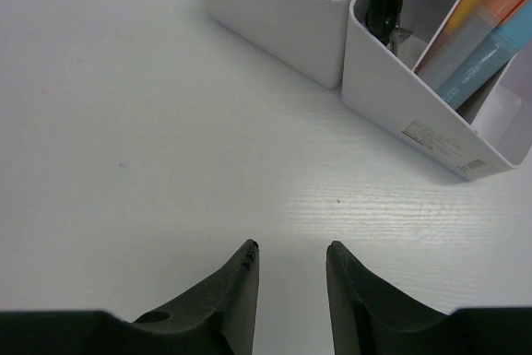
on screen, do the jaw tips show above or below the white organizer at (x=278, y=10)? Below.
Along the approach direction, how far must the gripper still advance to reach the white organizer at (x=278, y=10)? 0.176 m.
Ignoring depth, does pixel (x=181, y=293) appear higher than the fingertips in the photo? No.
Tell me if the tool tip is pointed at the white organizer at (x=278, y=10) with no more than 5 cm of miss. Yes.
